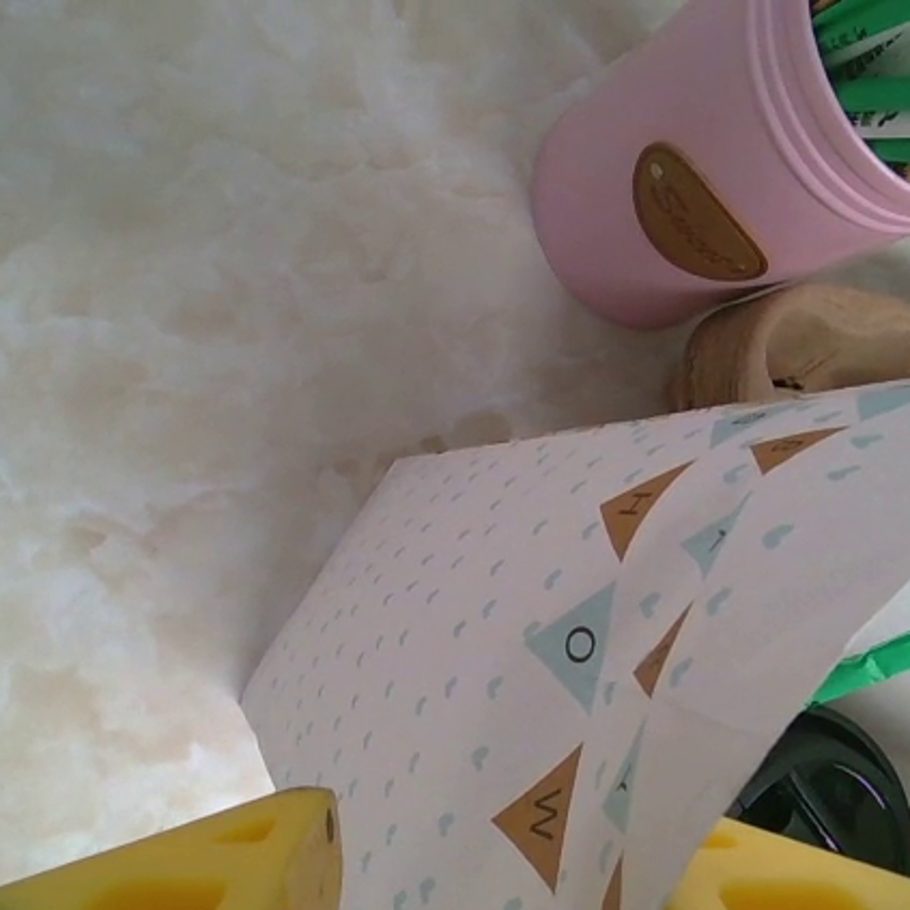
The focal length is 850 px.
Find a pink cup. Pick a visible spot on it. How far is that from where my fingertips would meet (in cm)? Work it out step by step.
Where the fingertips would meet: pixel (474, 832), depth ≈ 9.4 cm
Pink cup: pixel (713, 177), depth ≈ 26.2 cm
Forward = object depth - fingertip depth = 26.2 - 9.4 = 16.8 cm
Right of the fingertips ≈ 7.6 cm
Down from the fingertips ≈ -14.2 cm
Straight-line distance = sqrt(forward^2 + right^2 + down^2) = sqrt(16.8^2 + 7.6^2 + (-14.2)^2) = 23.3 cm
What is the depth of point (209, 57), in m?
0.309
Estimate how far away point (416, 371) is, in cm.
33.6
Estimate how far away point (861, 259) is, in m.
0.423
